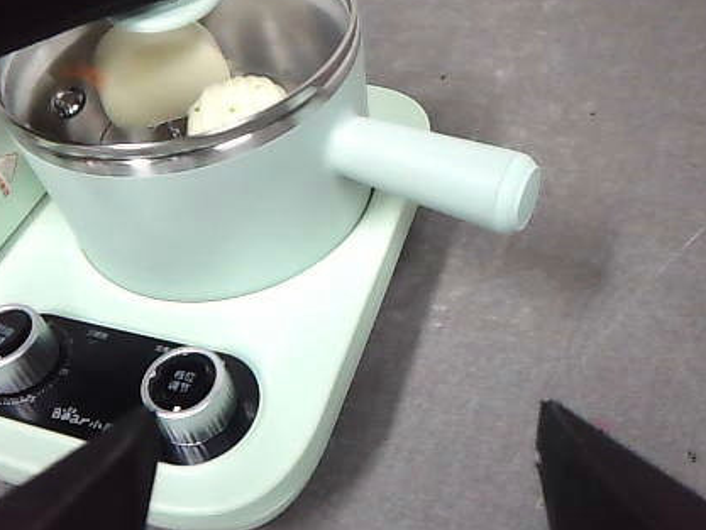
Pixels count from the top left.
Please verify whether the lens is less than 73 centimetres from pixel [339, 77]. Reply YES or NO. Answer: YES
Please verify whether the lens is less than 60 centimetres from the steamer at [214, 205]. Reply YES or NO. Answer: YES
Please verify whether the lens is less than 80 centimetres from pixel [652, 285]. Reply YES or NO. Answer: YES
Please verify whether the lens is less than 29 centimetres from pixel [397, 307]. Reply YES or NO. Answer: NO
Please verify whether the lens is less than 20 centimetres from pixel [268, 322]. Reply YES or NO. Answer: NO
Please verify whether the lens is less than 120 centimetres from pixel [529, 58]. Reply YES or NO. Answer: YES
